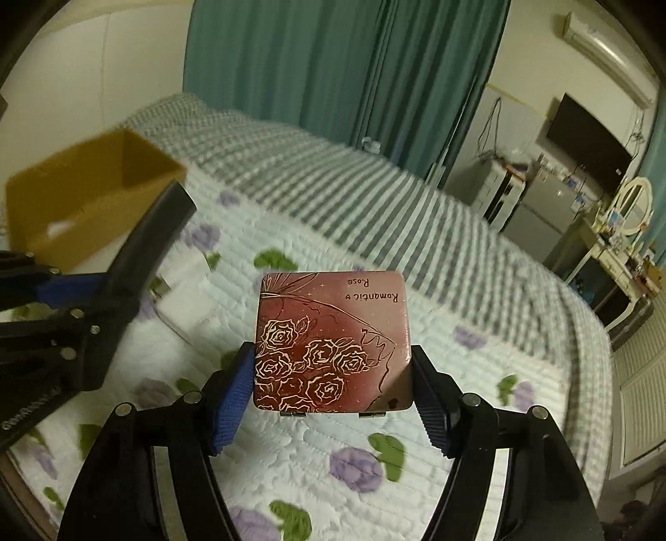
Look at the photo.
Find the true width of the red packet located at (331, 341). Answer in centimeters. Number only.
6.8
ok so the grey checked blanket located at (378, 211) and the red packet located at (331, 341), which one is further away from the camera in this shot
grey checked blanket
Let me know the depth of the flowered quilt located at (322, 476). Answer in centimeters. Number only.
15.9
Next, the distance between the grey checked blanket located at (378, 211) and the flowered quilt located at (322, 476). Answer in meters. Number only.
0.333
